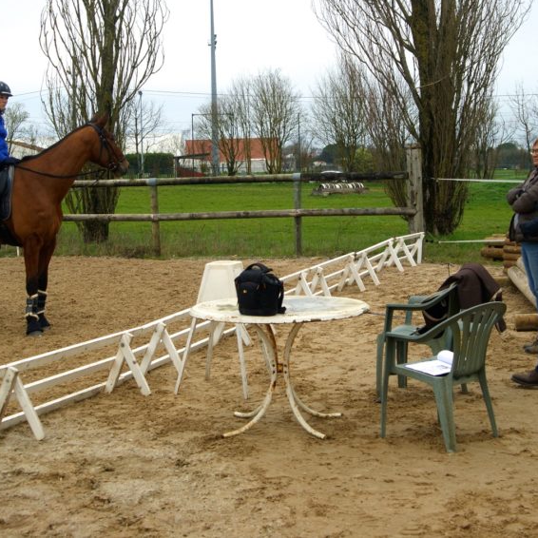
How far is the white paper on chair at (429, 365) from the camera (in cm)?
498.8
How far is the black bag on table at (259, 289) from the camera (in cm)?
486.3
